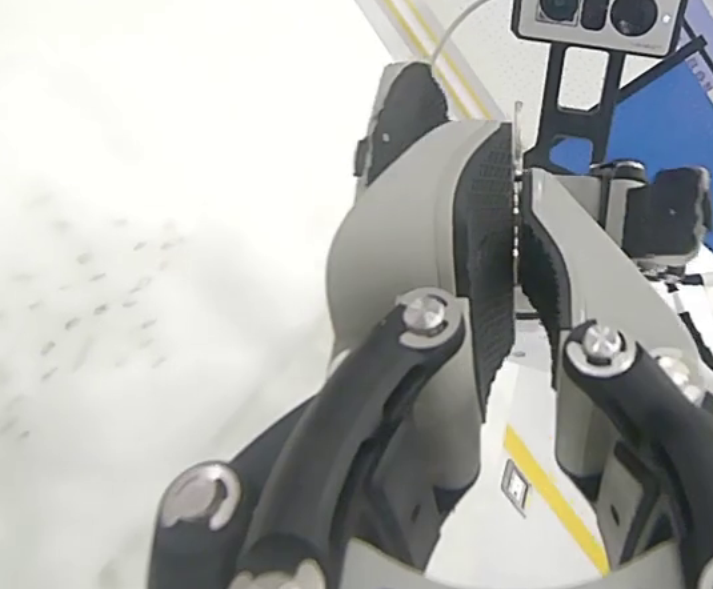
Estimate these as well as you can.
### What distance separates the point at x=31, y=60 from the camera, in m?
0.340 m.

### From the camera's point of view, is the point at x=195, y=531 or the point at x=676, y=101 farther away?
The point at x=676, y=101.

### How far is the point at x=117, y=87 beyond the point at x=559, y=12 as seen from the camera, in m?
0.156 m.

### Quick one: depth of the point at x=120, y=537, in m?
0.282 m.

